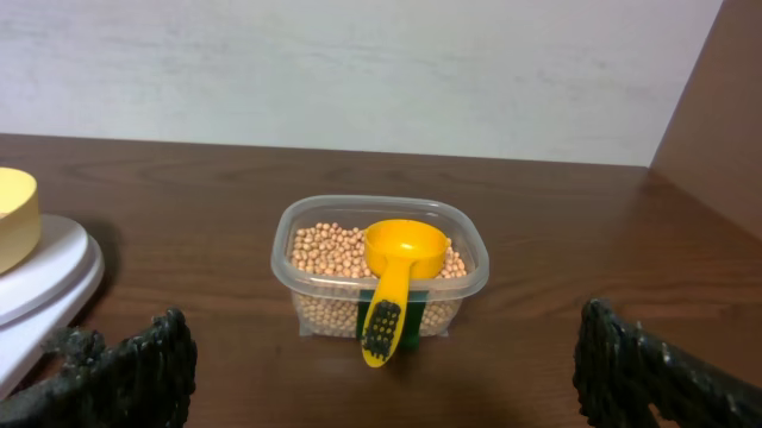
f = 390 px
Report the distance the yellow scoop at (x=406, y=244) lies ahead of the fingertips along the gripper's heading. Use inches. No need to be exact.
8 inches

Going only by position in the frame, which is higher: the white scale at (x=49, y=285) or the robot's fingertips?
The white scale at (x=49, y=285)

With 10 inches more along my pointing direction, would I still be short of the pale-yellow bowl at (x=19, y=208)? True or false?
False

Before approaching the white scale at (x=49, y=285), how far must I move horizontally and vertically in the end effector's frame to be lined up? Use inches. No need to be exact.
Left 9 inches / down 4 inches

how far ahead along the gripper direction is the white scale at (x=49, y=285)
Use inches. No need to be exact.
6 inches

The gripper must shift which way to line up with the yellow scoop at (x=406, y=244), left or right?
Right

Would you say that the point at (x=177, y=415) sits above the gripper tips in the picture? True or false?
False

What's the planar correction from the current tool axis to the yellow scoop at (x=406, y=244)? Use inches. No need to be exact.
Right 1 inch, down 3 inches

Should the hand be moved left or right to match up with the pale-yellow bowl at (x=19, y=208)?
Left

